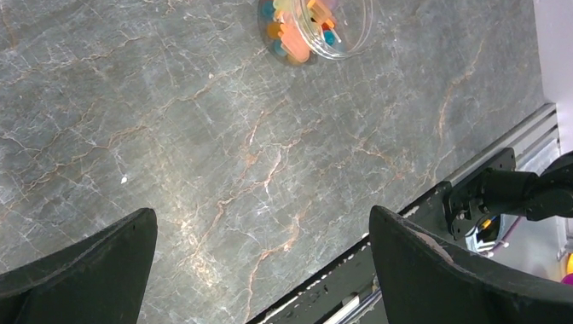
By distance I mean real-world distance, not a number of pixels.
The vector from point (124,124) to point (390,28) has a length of 31cm.
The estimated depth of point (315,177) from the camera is 37cm.
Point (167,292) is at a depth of 28cm.
